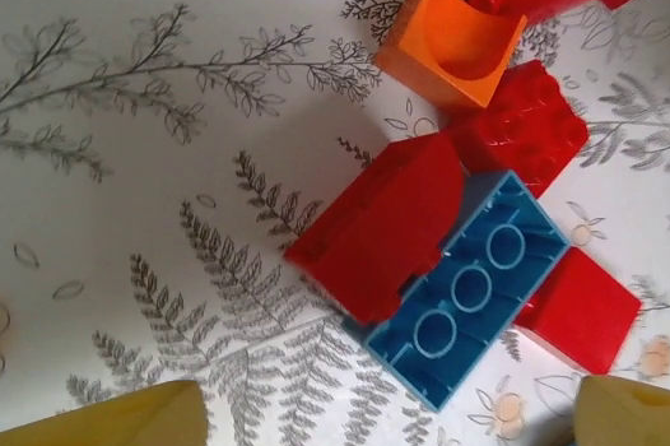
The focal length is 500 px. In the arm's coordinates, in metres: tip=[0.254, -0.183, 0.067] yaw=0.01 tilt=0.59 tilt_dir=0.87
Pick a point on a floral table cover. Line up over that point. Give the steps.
Floral table cover: at (180, 93)
Going straight down, the gripper lands at: (313, 335)
Gap right in the image ≈ -0.034 m
Gap up in the image ≈ 0.067 m
Image right, in the arm's axes = (cos(yaw), sin(yaw)) = (cos(0.01), sin(0.01)) = (1.000, 0.010)
Image up, in the arm's axes = (-sin(yaw), cos(yaw)) = (-0.010, 1.000)
Move = gap right × image right + gap up × image up = -0.034 × (1.000, 0.010) + 0.067 × (-0.010, 1.000) = (-0.035, 0.067) m
Goal = tip + move = (0.254, -0.183) + (-0.035, 0.067) = (0.219, -0.116) m
Length of the move = √((-0.035)² + 0.067²) = 0.076 m
Lined up before moving (within 0.02 m)? 0.076 ≥ 0.02, so no
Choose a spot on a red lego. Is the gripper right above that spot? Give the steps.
Red lego: at (381, 231)
Going straight down, the gripper lands at: (313, 335)
Gap right in the image ≈ 0.008 m
Gap up in the image ≈ 0.031 m
Image right, in the arm's axes = (cos(yaw), sin(yaw)) = (cos(0.01), sin(0.01)) = (1.000, 0.010)
Image up, in the arm's axes = (-sin(yaw), cos(yaw)) = (-0.010, 1.000)
Move = gap right × image right + gap up × image up = 0.008 × (1.000, 0.010) + 0.031 × (-0.010, 1.000) = (0.008, 0.031) m
Goal = tip + move = (0.254, -0.183) + (0.008, 0.031) = (0.262, -0.152) m
Length of the move = √(0.008² + 0.031²) = 0.032 m
Lined up (within 0.02 m)? 0.032 ≥ 0.02, so no
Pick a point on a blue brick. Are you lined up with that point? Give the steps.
Blue brick: at (502, 246)
Going straight down, the gripper lands at: (313, 335)
Gap right in the image ≈ 0.053 m
Gap up in the image ≈ 0.025 m
Image right, in the arm's axes = (cos(yaw), sin(yaw)) = (cos(0.01), sin(0.01)) = (1.000, 0.010)
Image up, in the arm's axes = (-sin(yaw), cos(yaw)) = (-0.010, 1.000)
Move = gap right × image right + gap up × image up = 0.053 × (1.000, 0.010) + 0.025 × (-0.010, 1.000) = (0.053, 0.026) m
Goal = tip + move = (0.254, -0.183) + (0.053, 0.026) = (0.307, -0.157) m
Length of the move = √(0.053² + 0.026²) = 0.059 m
Lined up (within 0.02 m)? 0.059 ≥ 0.02, so no
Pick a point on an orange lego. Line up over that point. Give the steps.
Orange lego: at (446, 49)
Going straight down, the gripper lands at: (313, 335)
Gap right in the image ≈ 0.038 m
Gap up in the image ≈ 0.084 m
Image right, in the arm's axes = (cos(yaw), sin(yaw)) = (cos(0.01), sin(0.01)) = (1.000, 0.010)
Image up, in the arm's axes = (-sin(yaw), cos(yaw)) = (-0.010, 1.000)
Move = gap right × image right + gap up × image up = 0.038 × (1.000, 0.010) + 0.084 × (-0.010, 1.000) = (0.037, 0.084) m
Goal = tip + move = (0.254, -0.183) + (0.037, 0.084) = (0.291, -0.099) m
Length of the move = √(0.037² + 0.084²) = 0.092 m
Lined up before moving (within 0.02 m)? 0.092 ≥ 0.02, so no
